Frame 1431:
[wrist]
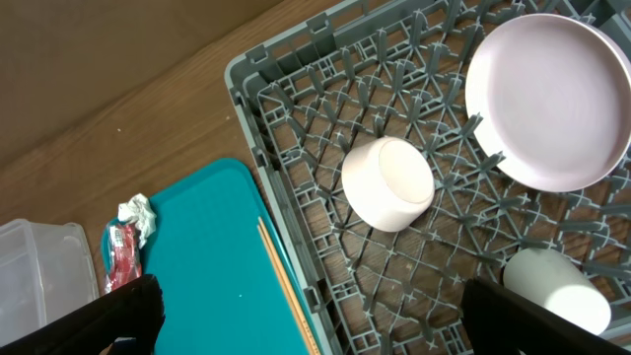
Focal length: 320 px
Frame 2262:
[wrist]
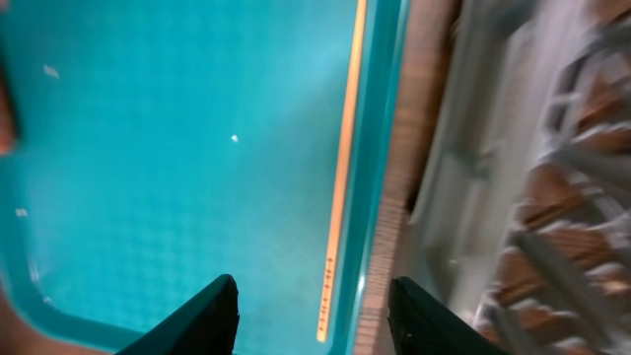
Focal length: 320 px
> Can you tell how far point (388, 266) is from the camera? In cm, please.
roughly 22.0 cm
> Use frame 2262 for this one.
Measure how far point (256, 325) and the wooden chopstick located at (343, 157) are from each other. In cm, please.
roughly 15.7 cm
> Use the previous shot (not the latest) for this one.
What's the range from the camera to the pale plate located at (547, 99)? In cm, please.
roughly 32.8 cm
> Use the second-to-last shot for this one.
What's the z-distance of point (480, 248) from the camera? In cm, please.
roughly 42.1 cm
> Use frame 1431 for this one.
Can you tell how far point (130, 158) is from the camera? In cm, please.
roughly 59.6 cm
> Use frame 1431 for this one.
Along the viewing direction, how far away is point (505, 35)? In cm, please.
roughly 33.4 cm
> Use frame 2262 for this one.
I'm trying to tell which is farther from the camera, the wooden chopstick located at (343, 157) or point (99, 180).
point (99, 180)
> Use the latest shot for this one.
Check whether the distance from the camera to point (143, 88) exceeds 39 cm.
no
